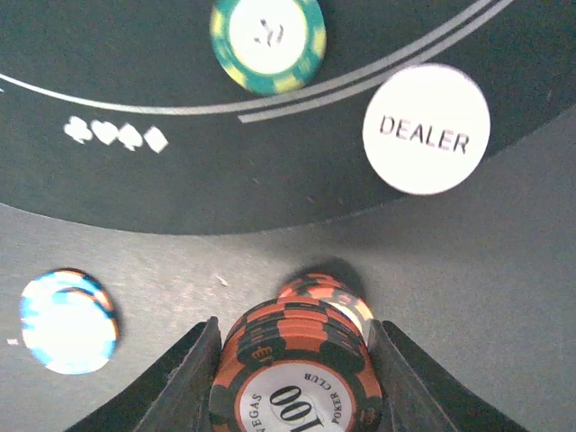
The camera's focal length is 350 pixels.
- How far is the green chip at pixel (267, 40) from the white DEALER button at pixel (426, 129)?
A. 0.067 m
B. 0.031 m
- A. 0.067 m
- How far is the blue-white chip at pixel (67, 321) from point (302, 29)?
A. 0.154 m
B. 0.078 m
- A. 0.154 m
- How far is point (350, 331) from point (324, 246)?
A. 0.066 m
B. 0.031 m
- A. 0.066 m
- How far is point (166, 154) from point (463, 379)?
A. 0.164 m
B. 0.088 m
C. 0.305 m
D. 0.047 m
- A. 0.164 m
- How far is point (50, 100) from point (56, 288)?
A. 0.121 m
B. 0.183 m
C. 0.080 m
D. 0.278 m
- C. 0.080 m
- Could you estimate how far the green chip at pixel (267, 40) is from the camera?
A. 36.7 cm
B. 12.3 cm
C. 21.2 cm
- B. 12.3 cm
